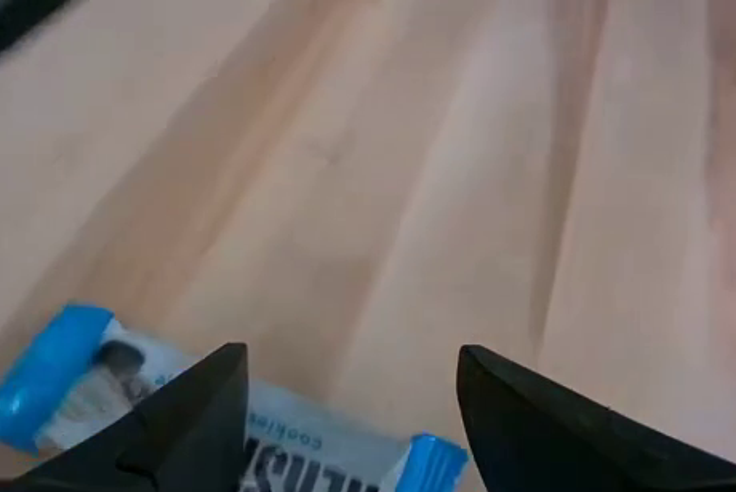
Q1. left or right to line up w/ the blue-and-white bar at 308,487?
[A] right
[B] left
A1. [B] left

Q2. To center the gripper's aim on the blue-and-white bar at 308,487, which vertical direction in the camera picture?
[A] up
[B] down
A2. [B] down

